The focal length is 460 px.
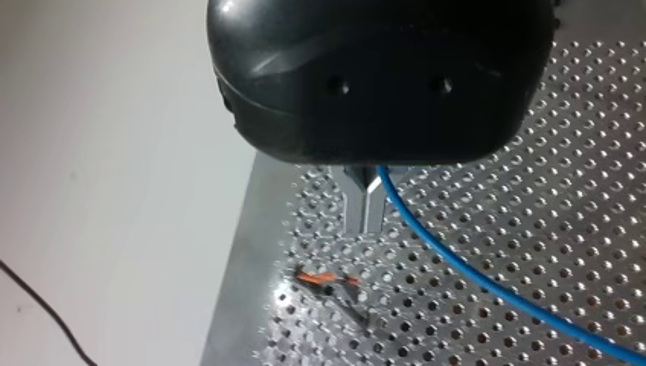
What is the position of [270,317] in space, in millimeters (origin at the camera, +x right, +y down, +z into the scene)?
(-50, 110, 410)

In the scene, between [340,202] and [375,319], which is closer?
[375,319]

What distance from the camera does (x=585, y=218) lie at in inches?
15.22

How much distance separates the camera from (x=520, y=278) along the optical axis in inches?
14.93

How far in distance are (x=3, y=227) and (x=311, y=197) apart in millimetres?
524

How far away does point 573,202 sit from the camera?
1.293 ft

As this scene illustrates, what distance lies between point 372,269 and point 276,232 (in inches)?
3.90

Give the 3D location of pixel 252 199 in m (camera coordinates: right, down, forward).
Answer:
(-0.075, 0.006, 0.462)

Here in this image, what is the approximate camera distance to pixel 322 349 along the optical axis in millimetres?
390

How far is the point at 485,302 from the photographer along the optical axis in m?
0.378

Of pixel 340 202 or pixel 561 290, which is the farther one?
pixel 340 202

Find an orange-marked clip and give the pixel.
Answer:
[328,279]

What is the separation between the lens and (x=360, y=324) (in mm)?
391

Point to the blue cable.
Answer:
(457, 264)

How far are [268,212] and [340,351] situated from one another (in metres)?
0.147

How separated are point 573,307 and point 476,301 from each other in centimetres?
7.2

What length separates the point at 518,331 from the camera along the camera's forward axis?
0.367 metres

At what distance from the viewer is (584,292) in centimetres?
36.5
